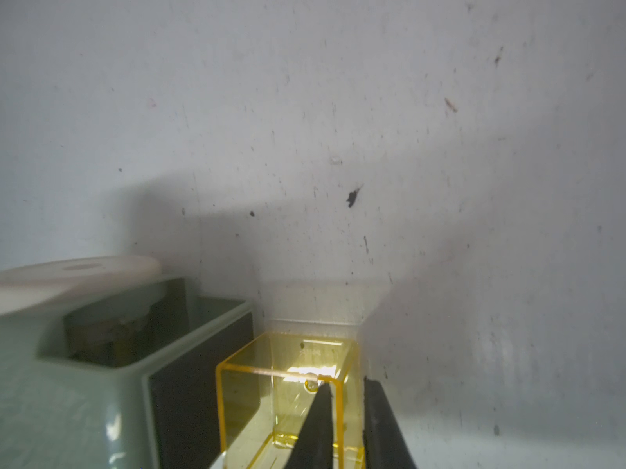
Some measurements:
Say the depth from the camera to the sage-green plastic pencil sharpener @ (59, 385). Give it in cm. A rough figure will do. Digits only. 8
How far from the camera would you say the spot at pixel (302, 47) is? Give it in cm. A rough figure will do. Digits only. 10
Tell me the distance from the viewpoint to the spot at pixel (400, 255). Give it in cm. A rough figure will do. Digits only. 10
